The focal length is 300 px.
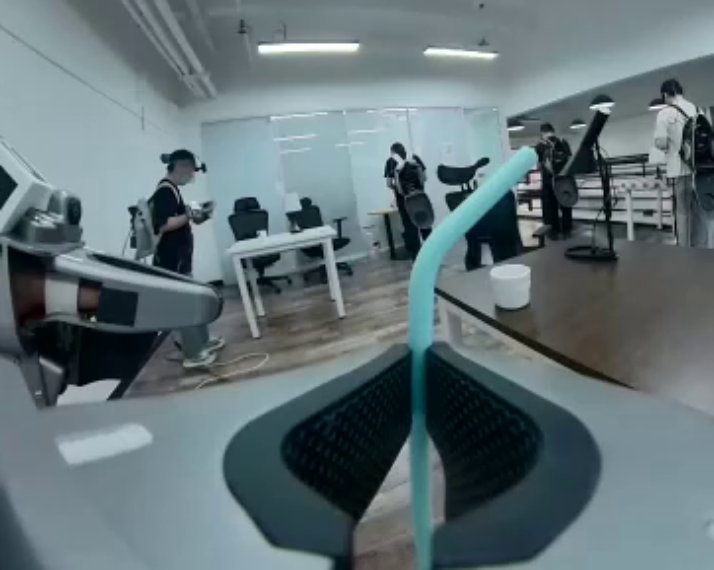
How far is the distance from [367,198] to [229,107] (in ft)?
7.960

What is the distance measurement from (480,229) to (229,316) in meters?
2.598

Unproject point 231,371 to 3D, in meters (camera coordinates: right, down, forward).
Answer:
(-0.869, 0.616, 2.135)

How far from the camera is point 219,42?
3.281 meters

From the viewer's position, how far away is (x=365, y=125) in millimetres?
4116

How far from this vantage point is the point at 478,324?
0.729 metres

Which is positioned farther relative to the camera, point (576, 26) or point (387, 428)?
point (576, 26)

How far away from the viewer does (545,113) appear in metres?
4.062

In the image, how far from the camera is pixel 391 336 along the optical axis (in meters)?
2.216

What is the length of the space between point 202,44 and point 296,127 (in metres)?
1.798

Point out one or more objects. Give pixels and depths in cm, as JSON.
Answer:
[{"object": "straw", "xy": [423, 298], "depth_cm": 10.6}, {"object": "cup", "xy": [513, 285], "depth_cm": 63.1}]

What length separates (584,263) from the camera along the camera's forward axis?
78.3 centimetres

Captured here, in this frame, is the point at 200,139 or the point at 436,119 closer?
the point at 200,139

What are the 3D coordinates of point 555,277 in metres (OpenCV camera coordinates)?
(0.571, 0.002, 0.760)

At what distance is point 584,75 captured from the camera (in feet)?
8.581

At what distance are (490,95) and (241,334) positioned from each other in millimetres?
5266

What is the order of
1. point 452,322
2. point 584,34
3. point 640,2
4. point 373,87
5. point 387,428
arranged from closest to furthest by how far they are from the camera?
point 387,428
point 452,322
point 640,2
point 584,34
point 373,87

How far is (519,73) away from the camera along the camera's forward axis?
3.649 metres
